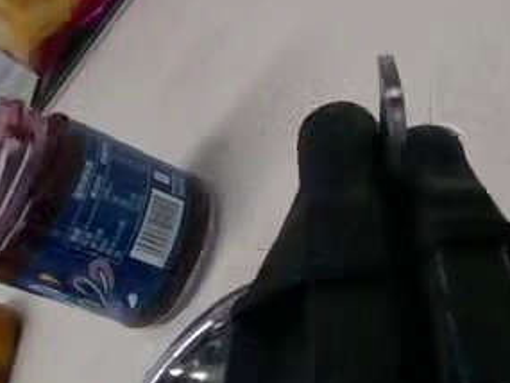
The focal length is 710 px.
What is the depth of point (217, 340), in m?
0.177
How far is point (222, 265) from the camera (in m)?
0.234
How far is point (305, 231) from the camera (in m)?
0.070
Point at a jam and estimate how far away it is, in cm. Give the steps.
Location: (61, 213)
Edge pixels: (38, 294), (109, 137)
Size in the image = √((109 − 38)² + (294 − 137)²) = 172 px
Physical size ≈ 5.4 cm
Depth = focal length × physical size ÷ size in the image = 710 × 5.4 ÷ 172 = 22.3 cm
